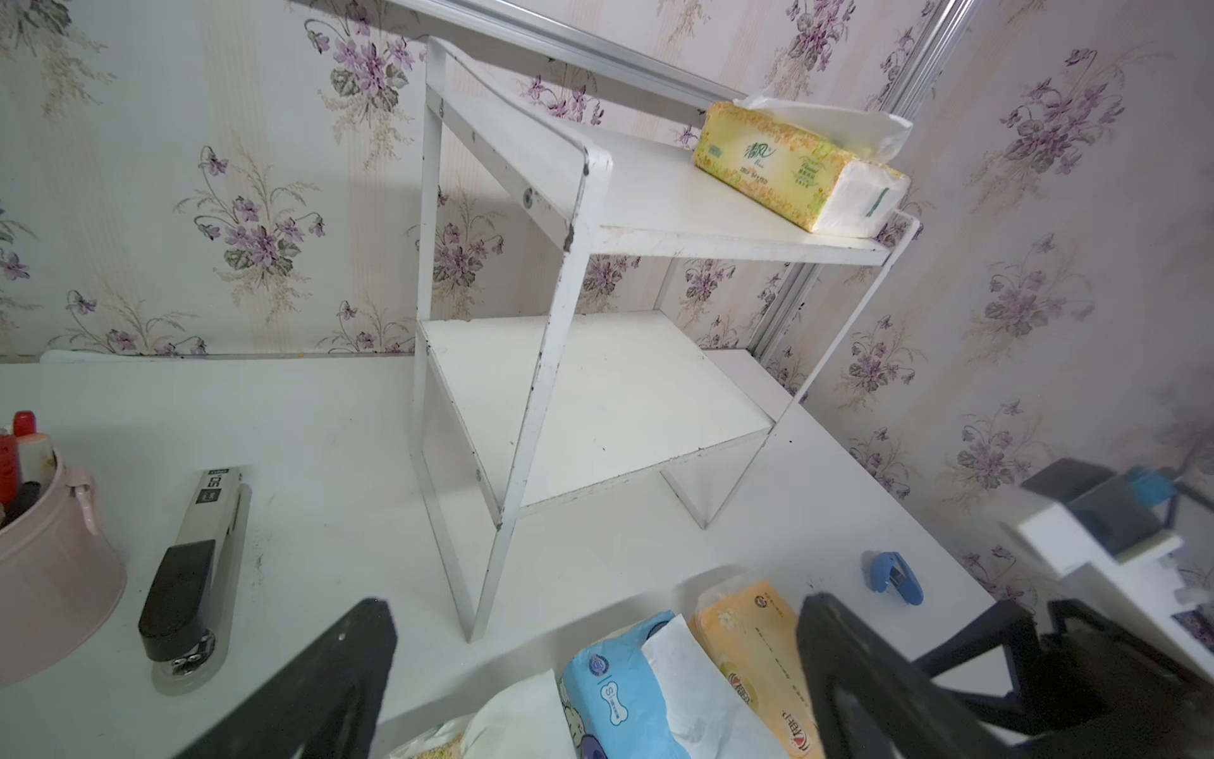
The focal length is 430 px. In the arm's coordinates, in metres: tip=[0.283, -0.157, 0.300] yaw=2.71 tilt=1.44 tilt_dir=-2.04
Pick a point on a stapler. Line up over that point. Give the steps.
Stapler: at (191, 565)
Where the gripper would land: below the picture
Error right in the picture ≈ -0.211 m
Error up in the picture ≈ 0.114 m
Picture right, in the arm's axes = (cos(yaw), sin(yaw)) = (cos(2.71), sin(2.71)) = (-0.908, 0.418)
Picture up, in the arm's axes = (-sin(yaw), cos(yaw)) = (-0.418, -0.908)
Move = error right × picture right + error up × picture up = -0.211 × (-0.908, 0.418) + 0.114 × (-0.418, -0.908) = (0.144, -0.192) m
Goal = tip + move = (0.283, -0.157) + (0.144, -0.192) = (0.427, -0.349) m
Length of the move = √(0.144² + (-0.192)²) = 0.240 m
Lined up before moving (within 0.02 m)? 0.240 ≥ 0.02, so no
